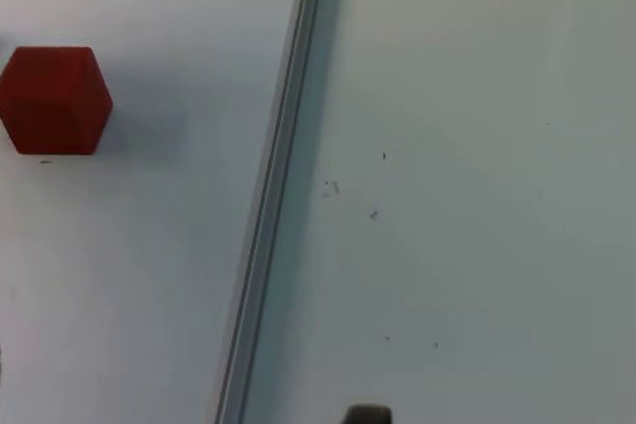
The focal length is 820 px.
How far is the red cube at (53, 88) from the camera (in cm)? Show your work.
True size: about 6.8 cm
Edge pixels: (53, 46), (53, 154)
Size in pixels = 154 - 46 = 108 px
Depth = focal length * true size / size in pixels = 820 * 6.8 / 108 = 51.6 cm
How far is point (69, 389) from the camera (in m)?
0.431
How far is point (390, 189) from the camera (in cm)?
52.6
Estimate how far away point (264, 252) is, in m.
0.488
